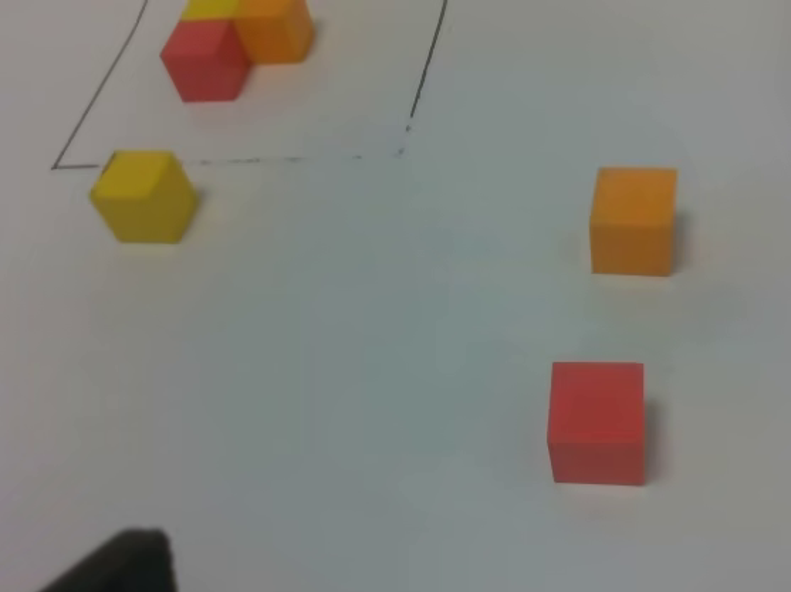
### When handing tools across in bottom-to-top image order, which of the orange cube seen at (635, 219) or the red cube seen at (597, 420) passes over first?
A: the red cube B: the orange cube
A

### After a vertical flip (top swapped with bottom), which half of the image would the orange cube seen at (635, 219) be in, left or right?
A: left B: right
B

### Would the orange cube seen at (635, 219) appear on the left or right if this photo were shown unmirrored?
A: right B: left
A

